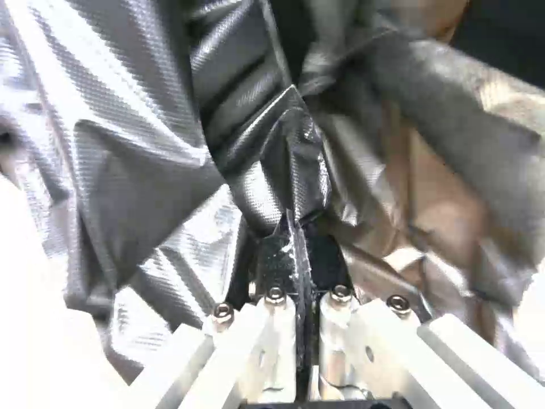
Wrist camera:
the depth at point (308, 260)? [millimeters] It's about 114 millimeters away.
